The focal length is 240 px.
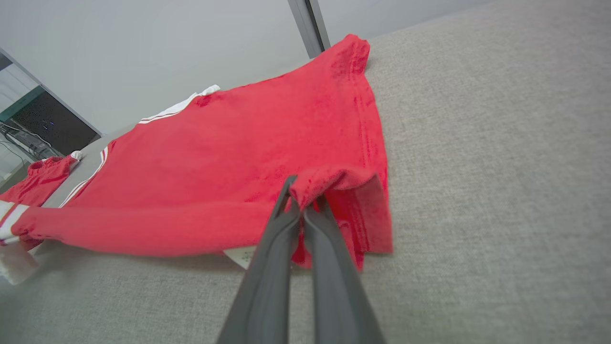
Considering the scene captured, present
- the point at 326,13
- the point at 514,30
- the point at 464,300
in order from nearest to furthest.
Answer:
the point at 464,300 → the point at 514,30 → the point at 326,13

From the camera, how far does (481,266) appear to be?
0.353 ft

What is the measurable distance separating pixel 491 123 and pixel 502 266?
0.096m

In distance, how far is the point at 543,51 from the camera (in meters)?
0.180

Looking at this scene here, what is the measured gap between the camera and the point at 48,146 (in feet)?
5.214

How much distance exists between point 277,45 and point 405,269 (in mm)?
635

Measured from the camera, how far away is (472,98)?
0.172 metres

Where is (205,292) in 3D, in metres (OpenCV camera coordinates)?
(-0.065, 0.082, 0.153)

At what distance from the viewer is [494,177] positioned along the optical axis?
0.130 m

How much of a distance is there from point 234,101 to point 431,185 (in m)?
0.260

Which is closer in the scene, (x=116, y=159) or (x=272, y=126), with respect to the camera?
(x=272, y=126)

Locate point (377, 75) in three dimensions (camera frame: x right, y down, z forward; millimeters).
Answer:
(75, -96, 237)

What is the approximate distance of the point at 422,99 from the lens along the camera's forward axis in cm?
19.1

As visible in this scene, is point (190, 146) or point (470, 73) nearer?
point (470, 73)

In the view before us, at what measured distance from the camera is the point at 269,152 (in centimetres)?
20.7

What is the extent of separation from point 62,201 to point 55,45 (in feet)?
2.298

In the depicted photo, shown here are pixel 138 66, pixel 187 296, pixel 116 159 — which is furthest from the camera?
pixel 138 66

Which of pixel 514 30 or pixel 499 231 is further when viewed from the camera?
pixel 514 30

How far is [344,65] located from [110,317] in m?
0.300

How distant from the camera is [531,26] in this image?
8.17 inches

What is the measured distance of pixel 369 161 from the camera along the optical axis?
16.0 cm

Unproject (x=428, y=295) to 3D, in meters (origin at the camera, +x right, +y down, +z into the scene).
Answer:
(0.059, 0.060, 0.109)

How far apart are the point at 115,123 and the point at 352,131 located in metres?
1.101
